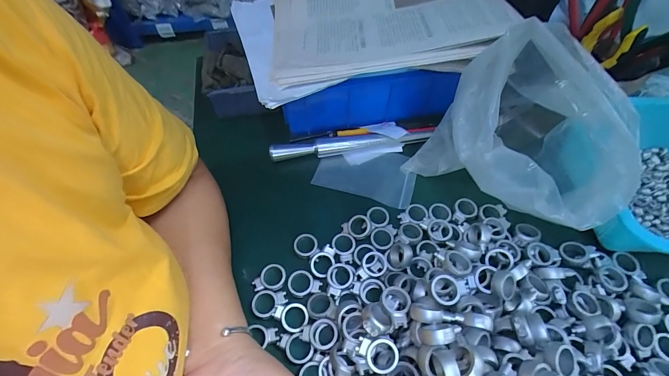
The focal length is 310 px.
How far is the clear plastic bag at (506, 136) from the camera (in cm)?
31.0
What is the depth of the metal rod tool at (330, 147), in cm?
41.4
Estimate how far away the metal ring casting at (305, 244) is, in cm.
33.9
